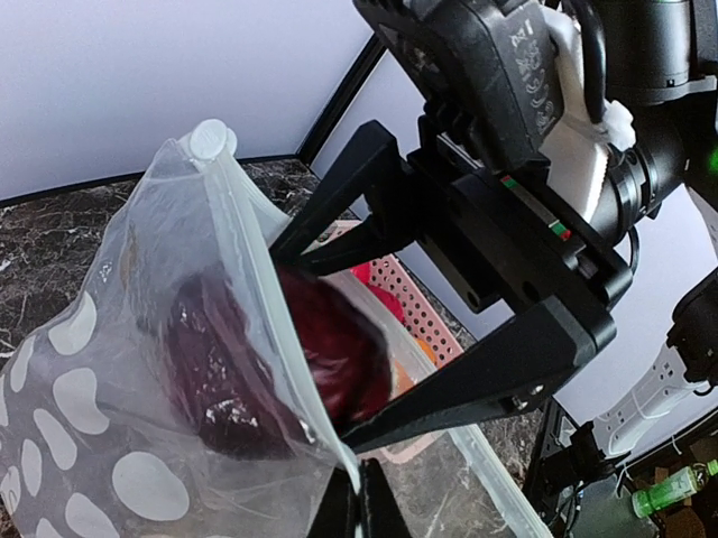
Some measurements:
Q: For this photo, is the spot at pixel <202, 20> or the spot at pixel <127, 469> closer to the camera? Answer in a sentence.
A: That would be the spot at pixel <127, 469>.
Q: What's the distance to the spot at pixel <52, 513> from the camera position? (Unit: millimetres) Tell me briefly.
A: About 179 millimeters.
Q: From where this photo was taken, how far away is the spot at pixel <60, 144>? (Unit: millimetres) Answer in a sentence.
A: The depth is 364 millimeters.
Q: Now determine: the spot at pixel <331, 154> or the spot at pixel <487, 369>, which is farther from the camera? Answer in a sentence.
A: That's the spot at pixel <331, 154>.
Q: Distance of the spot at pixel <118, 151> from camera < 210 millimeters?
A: No
